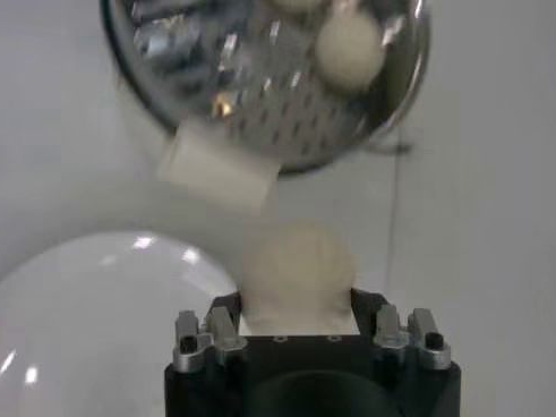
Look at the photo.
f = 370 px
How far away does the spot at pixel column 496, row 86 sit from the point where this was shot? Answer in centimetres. That's 67.9cm.
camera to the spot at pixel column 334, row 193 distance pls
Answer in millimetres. 558mm or so.
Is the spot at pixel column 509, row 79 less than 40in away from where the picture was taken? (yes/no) Yes.
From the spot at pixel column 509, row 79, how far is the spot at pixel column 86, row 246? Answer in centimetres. Around 75.2cm, point to point.
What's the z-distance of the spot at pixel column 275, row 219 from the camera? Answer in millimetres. Close to 517mm.
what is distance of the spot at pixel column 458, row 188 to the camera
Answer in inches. It's roughly 25.0in from the lens.
